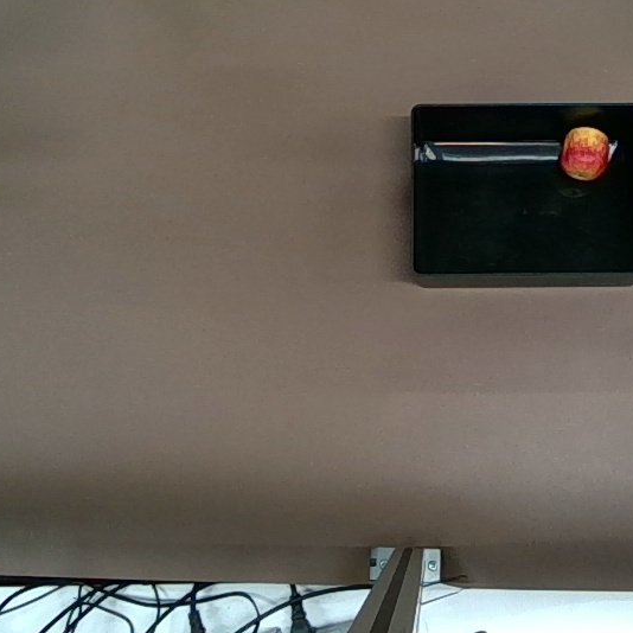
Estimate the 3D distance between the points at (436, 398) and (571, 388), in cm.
18.2
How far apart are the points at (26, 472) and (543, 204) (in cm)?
77.7
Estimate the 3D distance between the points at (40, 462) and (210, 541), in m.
0.25
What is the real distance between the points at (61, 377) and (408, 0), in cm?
74.8
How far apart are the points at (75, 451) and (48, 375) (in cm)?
11.0
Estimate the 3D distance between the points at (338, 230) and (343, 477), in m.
0.34
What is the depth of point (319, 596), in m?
0.95
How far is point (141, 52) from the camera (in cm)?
119.7
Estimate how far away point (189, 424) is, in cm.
101.9
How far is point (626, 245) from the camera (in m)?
1.10
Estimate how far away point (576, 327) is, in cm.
106.4
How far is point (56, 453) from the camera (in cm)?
100.7
